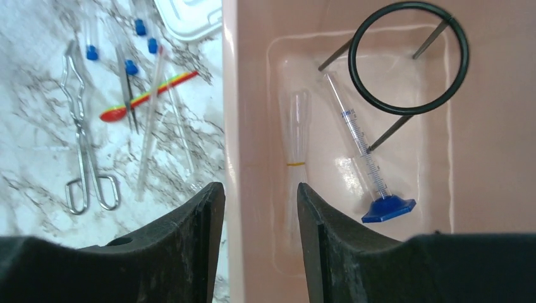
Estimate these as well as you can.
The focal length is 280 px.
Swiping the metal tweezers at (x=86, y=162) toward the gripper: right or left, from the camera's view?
right
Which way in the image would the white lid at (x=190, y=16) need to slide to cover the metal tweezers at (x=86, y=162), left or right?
left
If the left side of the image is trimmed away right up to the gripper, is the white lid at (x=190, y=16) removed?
yes
